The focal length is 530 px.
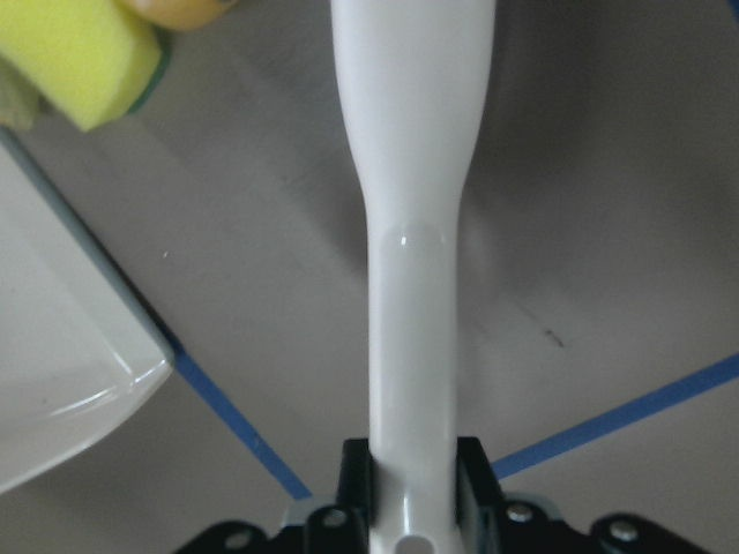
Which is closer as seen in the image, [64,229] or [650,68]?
[650,68]

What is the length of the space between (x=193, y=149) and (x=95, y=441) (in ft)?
0.510

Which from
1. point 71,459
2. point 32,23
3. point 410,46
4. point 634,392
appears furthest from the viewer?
point 71,459

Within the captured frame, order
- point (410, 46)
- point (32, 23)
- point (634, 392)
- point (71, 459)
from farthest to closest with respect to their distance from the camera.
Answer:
point (71, 459) → point (634, 392) → point (32, 23) → point (410, 46)

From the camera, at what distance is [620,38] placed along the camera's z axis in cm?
16.3

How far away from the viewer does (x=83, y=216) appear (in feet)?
0.682

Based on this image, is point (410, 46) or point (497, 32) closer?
point (410, 46)

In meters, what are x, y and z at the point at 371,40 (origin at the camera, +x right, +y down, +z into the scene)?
(-0.001, -0.057, 0.131)

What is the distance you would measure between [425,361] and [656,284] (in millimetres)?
104

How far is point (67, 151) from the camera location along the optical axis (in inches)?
7.70

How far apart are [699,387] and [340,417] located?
14.4 cm

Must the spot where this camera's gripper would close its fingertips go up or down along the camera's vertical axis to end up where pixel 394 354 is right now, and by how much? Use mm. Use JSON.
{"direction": "up", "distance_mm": 39}

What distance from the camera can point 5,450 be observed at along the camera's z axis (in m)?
0.264

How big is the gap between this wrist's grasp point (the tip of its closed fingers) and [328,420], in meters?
0.080

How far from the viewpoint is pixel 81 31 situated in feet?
0.524

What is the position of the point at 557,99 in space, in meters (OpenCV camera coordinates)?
(0.058, -0.056, 0.172)

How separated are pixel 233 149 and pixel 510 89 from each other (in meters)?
0.097

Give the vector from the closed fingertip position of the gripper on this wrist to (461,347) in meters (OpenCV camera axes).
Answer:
(0.023, -0.030, 0.052)

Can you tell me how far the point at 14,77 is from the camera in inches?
7.21

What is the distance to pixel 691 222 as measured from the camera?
181mm

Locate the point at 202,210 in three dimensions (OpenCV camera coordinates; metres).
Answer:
(-0.065, -0.024, 0.200)

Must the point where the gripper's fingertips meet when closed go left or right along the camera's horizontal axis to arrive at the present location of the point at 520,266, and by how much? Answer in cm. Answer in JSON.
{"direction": "right", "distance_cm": 4.2}

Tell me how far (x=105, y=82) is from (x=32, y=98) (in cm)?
4.4

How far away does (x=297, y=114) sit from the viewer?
18.2cm

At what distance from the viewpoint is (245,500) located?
0.258 meters

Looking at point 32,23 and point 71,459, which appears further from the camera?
point 71,459

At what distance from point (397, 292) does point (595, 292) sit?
9.4 cm
